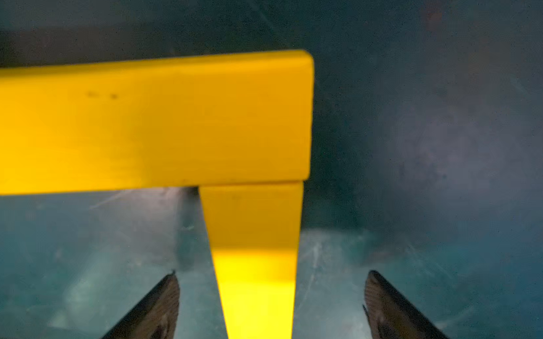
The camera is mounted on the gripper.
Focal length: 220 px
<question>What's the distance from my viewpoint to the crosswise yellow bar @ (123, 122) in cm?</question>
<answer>5.1 centimetres</answer>
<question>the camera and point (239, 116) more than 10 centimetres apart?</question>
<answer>nope</answer>
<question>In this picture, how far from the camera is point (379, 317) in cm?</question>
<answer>8.7 centimetres</answer>
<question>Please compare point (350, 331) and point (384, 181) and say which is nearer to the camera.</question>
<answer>point (384, 181)</answer>
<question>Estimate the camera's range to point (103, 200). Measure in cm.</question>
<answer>7.8 centimetres</answer>
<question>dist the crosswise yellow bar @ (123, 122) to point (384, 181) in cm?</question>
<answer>8.2 centimetres</answer>
